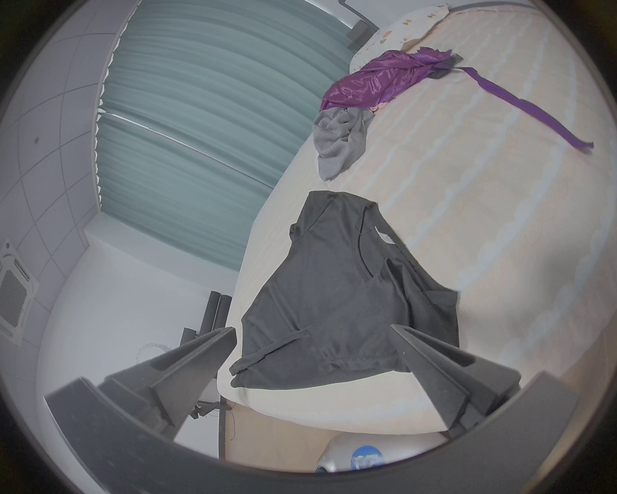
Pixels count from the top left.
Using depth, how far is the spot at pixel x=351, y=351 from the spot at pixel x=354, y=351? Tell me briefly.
0.5 cm
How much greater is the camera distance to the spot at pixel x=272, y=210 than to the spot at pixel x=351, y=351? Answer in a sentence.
It's 82.3 cm farther away.
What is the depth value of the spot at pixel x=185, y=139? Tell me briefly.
Around 123.7 cm.
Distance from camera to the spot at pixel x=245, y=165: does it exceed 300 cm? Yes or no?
No
